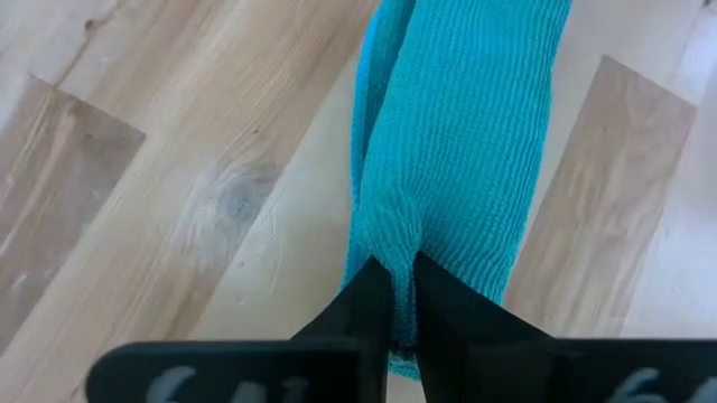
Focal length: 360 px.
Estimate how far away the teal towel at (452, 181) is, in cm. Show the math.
Real size ≈ 5.9 cm
Opposite edges: (351, 162), (533, 197)
Size in pixels = sqrt((533 - 351)^2 + (197 - 162)^2) = 185 px
Depth = focal length * real size / size in pixels = 360 * 5.9 / 185 = 11.5 cm
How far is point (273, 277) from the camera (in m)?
0.113
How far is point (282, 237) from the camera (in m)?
0.114
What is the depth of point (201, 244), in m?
0.111
